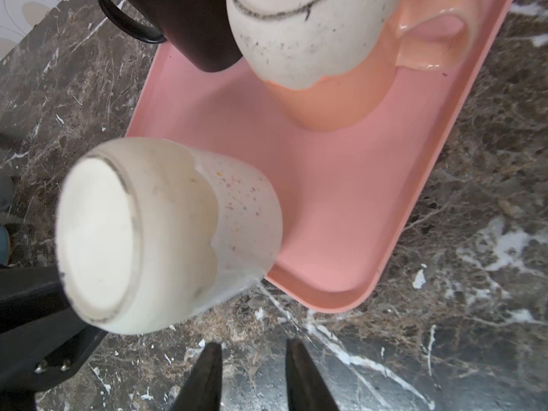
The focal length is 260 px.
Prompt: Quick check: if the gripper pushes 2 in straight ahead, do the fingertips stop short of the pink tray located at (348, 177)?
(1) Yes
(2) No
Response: (1) Yes

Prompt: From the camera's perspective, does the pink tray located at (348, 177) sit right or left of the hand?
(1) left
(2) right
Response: (2) right

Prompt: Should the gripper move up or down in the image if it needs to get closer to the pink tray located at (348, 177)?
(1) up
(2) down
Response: (1) up

